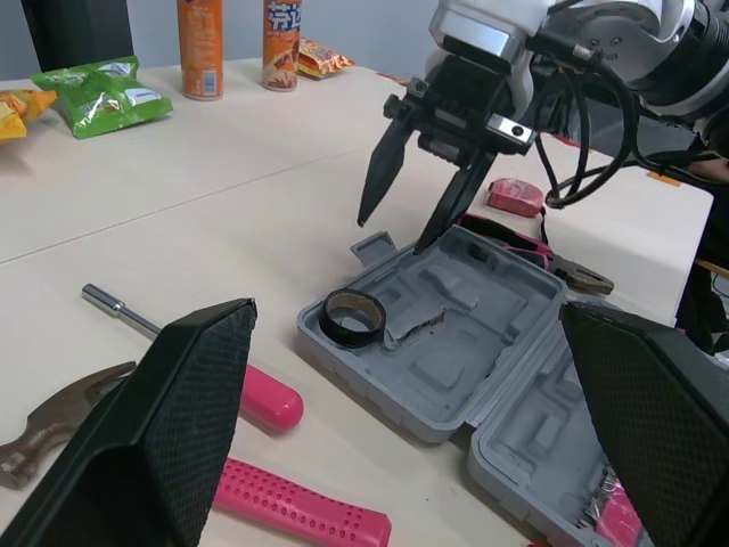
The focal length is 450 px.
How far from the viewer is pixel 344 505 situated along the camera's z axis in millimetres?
204

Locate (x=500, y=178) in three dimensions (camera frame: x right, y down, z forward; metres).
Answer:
(0.154, -0.111, 0.532)

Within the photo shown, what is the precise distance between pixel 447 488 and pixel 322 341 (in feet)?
0.35

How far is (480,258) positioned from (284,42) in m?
0.48

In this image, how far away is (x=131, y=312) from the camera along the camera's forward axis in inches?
11.24

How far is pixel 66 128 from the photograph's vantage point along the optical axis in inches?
19.77

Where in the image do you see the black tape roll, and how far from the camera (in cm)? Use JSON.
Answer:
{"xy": [344, 335], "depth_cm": 28.3}

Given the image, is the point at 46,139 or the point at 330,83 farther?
the point at 330,83

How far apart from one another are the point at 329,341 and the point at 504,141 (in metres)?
0.16

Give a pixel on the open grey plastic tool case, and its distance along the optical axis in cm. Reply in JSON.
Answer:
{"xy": [449, 365], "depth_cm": 28.7}

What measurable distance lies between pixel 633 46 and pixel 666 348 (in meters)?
0.27

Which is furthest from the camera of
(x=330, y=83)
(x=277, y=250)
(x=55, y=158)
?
(x=330, y=83)

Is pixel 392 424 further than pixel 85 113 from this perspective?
No

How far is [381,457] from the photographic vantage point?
23.5cm

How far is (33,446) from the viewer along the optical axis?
0.21 meters

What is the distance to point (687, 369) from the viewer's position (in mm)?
65

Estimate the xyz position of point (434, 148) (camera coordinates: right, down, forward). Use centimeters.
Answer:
(4.0, -7.5, 27.5)

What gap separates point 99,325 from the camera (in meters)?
0.28

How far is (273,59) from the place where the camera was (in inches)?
26.71
